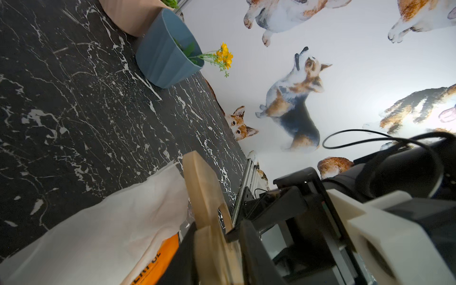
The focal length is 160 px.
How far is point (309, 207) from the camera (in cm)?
16.7
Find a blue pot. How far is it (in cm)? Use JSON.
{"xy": [165, 65], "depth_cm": 35.2}
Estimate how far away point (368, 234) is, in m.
0.09
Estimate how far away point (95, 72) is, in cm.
28.7
